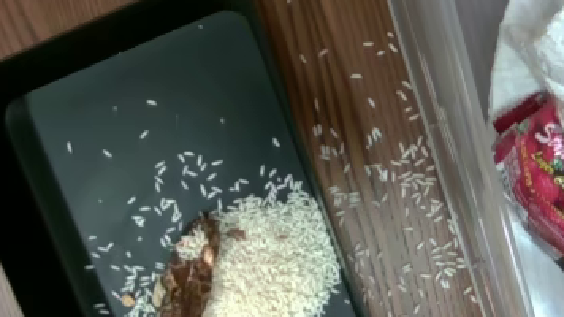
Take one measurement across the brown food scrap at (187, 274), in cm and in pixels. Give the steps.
True size ≈ 2.7 cm
Opposite edges: (167, 268), (212, 283)
Size in the image = sqrt((212 - 167)^2 + (283 - 268)^2) = 47 px
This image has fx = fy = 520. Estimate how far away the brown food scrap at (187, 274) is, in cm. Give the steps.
Depth = focal length * true size / size in the image = 520 * 2.7 / 47 = 29.9 cm
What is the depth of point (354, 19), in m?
0.286
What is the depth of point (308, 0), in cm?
28.7
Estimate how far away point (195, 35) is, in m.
0.293
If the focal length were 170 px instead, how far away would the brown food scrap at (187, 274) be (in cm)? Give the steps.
Depth = focal length * true size / size in the image = 170 * 2.7 / 47 = 9.8 cm
